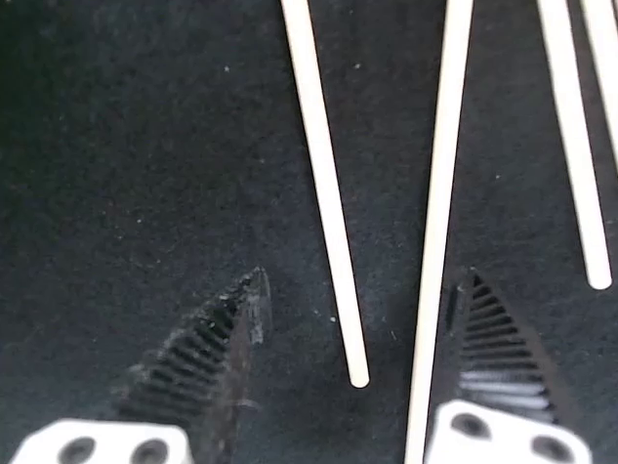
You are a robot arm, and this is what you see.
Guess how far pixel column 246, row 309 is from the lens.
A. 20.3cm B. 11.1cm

B

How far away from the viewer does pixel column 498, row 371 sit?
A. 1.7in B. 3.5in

B

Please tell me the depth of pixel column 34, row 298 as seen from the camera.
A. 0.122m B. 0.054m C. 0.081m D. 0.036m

A

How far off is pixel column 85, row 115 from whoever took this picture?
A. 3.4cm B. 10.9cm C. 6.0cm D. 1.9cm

B

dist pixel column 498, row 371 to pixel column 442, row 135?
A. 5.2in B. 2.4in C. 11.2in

B

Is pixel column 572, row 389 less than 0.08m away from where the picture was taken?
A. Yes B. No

B

